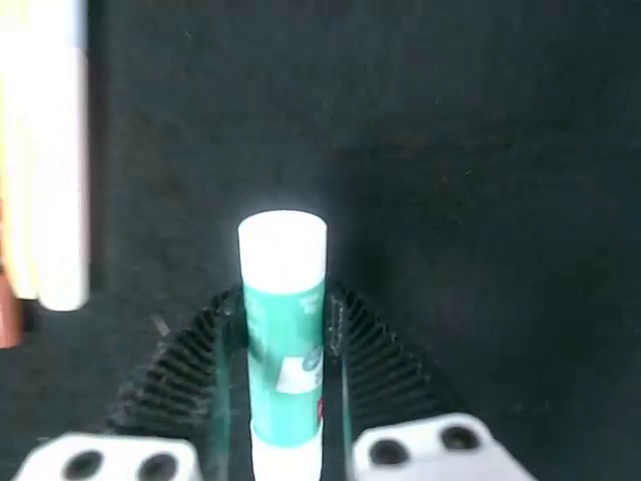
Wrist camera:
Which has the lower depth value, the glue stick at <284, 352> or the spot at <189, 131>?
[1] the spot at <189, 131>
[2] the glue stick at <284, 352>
2
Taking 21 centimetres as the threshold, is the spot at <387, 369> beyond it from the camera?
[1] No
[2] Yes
1
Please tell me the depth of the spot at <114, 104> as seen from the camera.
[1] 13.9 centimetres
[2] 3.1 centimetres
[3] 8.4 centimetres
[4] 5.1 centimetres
1
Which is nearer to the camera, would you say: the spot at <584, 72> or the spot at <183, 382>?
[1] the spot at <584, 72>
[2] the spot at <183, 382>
2
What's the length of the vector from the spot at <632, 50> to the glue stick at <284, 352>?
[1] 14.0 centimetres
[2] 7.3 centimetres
1
